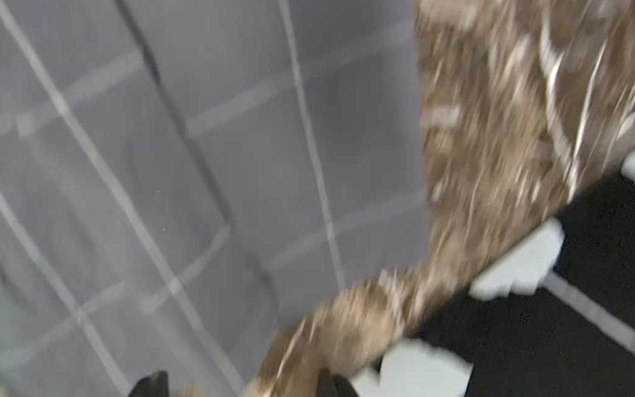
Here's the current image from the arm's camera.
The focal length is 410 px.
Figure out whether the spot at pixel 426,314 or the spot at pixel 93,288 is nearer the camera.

the spot at pixel 93,288

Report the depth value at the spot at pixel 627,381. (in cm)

37.8 cm

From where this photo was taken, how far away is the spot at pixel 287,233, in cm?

22.7 cm

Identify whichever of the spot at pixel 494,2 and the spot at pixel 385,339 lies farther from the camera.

the spot at pixel 385,339

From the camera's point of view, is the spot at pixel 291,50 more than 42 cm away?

no

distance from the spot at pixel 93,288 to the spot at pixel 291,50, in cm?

13.5 cm

